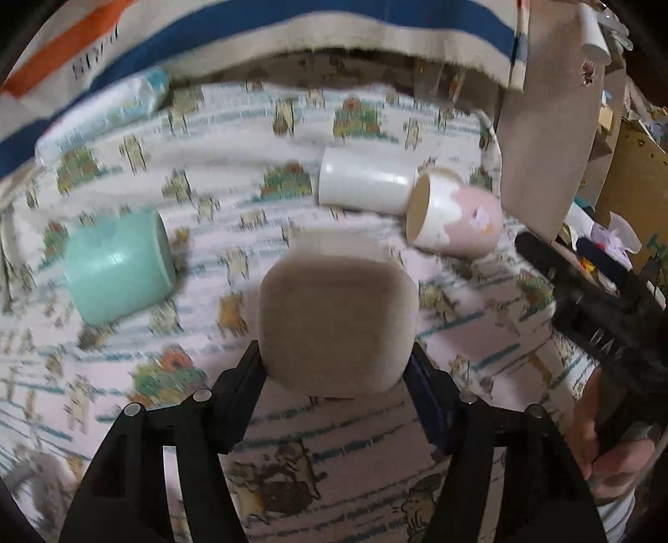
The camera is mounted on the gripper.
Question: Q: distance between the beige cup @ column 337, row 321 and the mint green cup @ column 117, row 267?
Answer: 17.1 centimetres

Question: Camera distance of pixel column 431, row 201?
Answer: 21.9 centimetres

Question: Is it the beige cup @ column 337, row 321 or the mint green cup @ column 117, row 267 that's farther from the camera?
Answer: the mint green cup

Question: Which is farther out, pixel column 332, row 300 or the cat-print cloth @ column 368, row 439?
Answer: the cat-print cloth @ column 368, row 439

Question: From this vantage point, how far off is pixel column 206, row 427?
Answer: 6.2 centimetres

